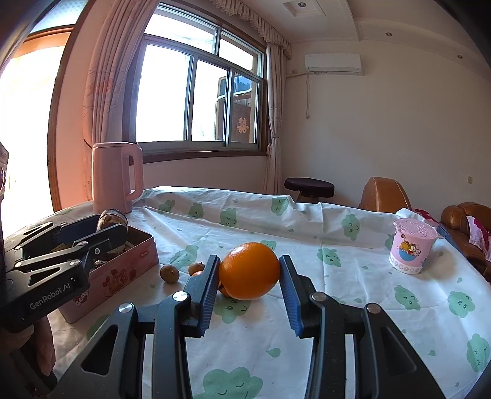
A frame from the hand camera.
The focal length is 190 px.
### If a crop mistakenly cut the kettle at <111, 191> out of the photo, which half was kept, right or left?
right

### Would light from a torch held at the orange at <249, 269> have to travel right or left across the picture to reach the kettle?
left

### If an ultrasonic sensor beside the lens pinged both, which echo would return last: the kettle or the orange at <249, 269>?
the kettle

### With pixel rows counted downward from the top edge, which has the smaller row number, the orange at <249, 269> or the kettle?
the kettle

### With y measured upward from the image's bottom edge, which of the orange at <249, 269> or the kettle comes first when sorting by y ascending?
the orange

